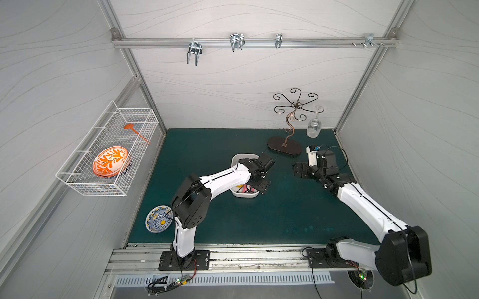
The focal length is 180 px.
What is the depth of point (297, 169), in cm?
78.1
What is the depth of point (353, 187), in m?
0.550
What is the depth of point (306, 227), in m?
0.837
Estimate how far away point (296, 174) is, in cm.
78.9
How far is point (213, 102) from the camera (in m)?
1.099
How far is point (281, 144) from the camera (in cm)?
113.6
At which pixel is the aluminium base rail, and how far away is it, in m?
(320, 255), 0.752 m
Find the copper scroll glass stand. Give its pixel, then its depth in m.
(278, 144), 1.136 m
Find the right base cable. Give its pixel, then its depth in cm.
(310, 247), 75.2 cm
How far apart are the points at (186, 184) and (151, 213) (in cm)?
46.0
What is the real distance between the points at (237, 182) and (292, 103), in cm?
53.6
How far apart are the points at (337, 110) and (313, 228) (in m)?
0.738
